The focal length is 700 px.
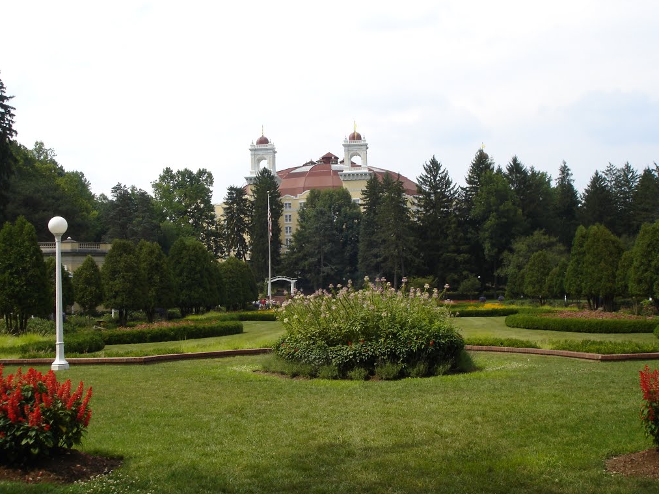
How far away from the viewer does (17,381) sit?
6655 mm

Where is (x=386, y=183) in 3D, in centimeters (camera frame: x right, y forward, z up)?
(540, 6593, 598)

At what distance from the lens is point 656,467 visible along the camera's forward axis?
20.9 feet

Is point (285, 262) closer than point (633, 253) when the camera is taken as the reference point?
No

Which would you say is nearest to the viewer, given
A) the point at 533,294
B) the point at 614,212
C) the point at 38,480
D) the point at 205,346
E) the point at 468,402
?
the point at 38,480

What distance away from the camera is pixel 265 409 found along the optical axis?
32.6ft

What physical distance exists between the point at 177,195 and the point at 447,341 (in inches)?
2676

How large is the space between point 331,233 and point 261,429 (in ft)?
214

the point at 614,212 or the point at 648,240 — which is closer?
the point at 648,240

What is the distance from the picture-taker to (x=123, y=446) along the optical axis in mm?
7566

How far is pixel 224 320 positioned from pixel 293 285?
40552 millimetres

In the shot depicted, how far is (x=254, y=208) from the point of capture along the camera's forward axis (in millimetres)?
72688

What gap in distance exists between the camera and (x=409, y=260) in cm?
6300

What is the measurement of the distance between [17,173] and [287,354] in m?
49.5

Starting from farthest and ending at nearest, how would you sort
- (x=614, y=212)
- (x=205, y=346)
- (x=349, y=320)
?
(x=614, y=212)
(x=205, y=346)
(x=349, y=320)

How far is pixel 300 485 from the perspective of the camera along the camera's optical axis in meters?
6.30

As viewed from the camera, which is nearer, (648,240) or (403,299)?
(403,299)

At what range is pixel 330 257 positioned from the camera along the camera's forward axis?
242 ft

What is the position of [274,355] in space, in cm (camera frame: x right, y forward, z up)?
(-117, 1481, -229)

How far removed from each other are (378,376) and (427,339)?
3.94 ft

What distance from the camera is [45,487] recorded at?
5.83 m

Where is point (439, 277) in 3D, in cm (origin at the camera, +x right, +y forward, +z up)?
(989, 6287, -272)

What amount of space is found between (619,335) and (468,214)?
149 ft
